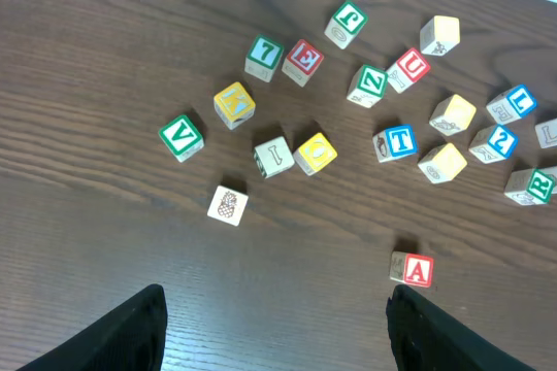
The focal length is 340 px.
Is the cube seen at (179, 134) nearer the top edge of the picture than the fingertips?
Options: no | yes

yes

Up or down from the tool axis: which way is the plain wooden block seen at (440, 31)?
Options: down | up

up

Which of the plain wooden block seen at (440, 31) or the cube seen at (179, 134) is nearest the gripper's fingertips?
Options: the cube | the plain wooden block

the cube

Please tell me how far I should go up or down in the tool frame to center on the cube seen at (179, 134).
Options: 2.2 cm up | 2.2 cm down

2.2 cm down

